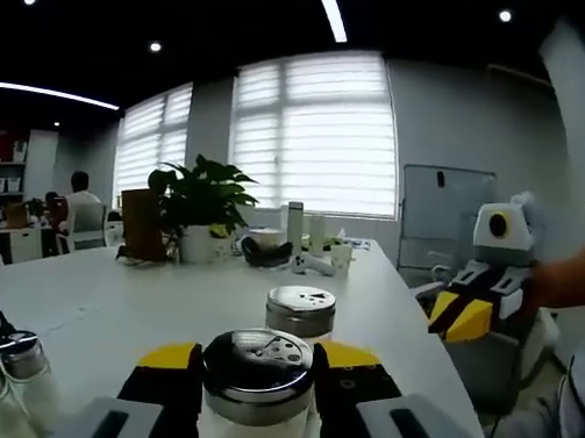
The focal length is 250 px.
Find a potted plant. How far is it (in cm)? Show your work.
Pixel: (199, 200)
Endpoints: (160, 221), (246, 193)
Apparent span = sqrt((246 - 160)**2 + (221 - 193)**2) = 90 px
True span ~ 30.2 cm
Distance = focal length * true span / apparent span = 250 * 30.2 / 90 = 83.9 cm
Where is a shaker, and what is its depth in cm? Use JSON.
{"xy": [256, 368], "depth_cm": 9.3}
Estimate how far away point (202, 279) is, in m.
0.618
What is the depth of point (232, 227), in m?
0.878
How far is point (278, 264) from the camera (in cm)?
75.8
